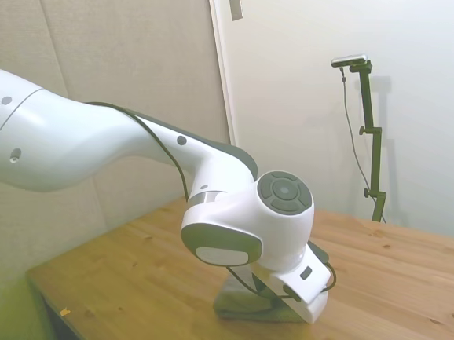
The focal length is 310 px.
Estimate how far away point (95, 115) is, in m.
0.359
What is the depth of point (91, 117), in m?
0.353
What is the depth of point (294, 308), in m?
0.507
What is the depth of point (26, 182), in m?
0.319
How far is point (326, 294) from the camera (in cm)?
47.4
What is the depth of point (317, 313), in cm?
47.0
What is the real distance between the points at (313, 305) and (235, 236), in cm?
18.1
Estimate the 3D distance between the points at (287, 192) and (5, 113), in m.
0.306
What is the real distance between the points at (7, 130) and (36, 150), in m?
0.030
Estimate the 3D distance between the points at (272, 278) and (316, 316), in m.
0.096
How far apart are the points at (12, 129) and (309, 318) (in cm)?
46.3
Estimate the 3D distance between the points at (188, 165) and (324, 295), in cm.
28.6
